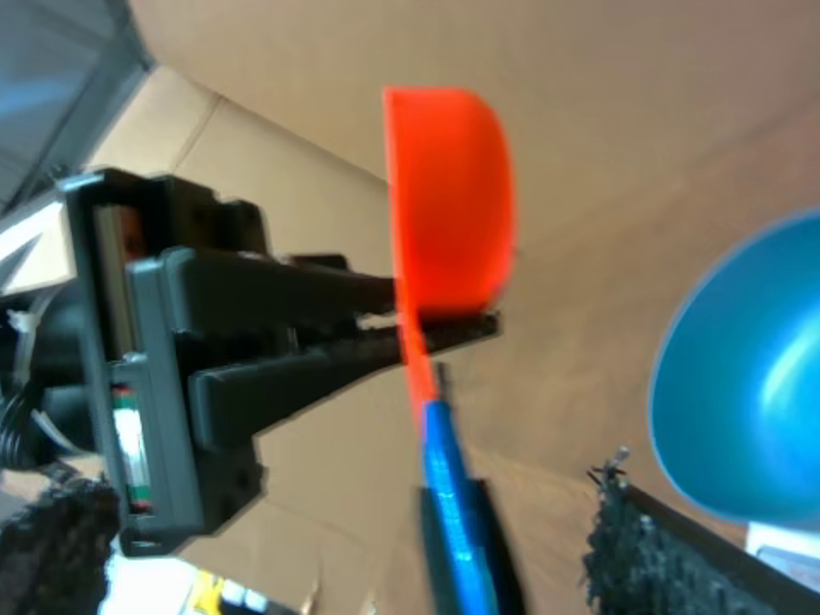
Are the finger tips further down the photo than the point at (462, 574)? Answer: No.
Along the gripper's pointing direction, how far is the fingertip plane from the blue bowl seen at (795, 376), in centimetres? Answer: I'd say 21.1 centimetres.
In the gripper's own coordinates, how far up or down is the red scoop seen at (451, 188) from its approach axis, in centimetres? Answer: Move the gripper 4.3 centimetres up.
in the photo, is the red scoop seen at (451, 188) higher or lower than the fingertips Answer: The red scoop seen at (451, 188) is higher in the photo.
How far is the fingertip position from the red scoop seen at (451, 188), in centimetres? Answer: The gap is 7.2 centimetres.
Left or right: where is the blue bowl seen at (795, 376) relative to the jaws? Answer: Looks like right.
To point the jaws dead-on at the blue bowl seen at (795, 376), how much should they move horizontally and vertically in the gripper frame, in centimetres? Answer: The gripper should go 25.7 centimetres right and 10.4 centimetres down.
